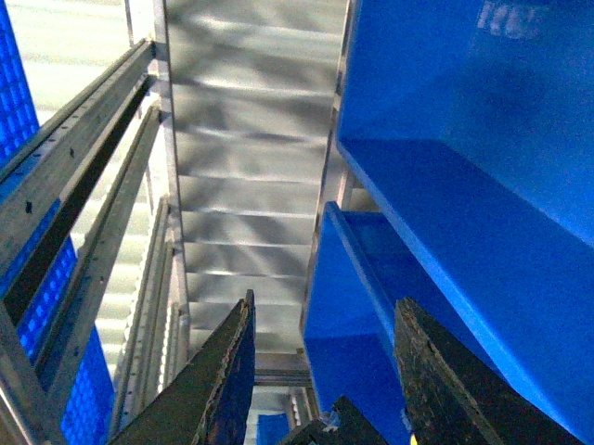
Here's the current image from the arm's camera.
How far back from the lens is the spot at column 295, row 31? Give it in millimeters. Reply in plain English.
Looking through the camera, the spot at column 295, row 31 is about 1047 millimeters away.
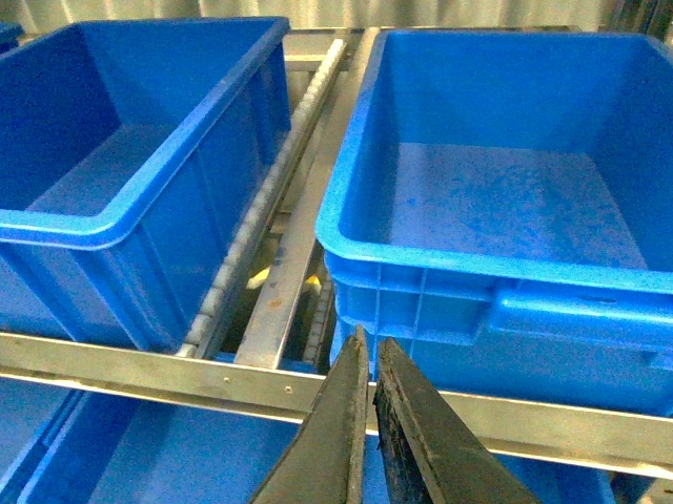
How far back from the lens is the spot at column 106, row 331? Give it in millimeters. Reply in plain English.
Looking through the camera, the spot at column 106, row 331 is about 372 millimeters away.
